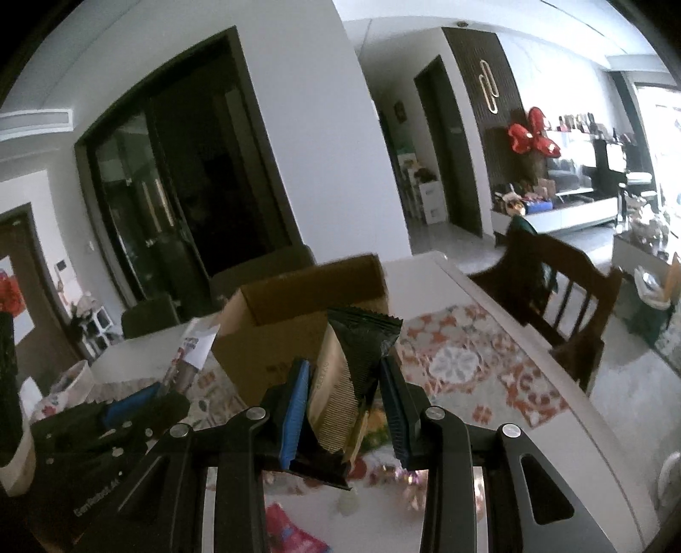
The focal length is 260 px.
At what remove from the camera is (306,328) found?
0.890ft

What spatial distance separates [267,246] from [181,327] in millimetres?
981

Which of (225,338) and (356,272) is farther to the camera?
(356,272)

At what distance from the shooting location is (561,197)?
72.09 inches

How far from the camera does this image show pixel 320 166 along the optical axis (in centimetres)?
127.8

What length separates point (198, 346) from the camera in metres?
0.157

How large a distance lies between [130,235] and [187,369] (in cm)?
202.2

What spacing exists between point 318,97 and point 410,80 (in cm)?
245.8

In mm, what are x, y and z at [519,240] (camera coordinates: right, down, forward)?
(430, -130, 534)

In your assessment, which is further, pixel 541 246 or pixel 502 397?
pixel 541 246

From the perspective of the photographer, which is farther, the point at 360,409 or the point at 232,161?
the point at 232,161

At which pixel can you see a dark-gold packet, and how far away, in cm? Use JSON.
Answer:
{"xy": [347, 383], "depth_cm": 11.1}

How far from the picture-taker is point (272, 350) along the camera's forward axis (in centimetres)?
28.8

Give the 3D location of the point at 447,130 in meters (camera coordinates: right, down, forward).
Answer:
(1.211, -1.926, 2.504)

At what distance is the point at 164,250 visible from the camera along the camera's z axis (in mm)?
1518

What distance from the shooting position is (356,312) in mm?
132

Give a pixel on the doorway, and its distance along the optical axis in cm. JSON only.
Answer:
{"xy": [192, 204], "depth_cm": 144.1}

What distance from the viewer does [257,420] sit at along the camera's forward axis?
7.3 centimetres

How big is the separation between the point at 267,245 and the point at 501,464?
171.8 centimetres
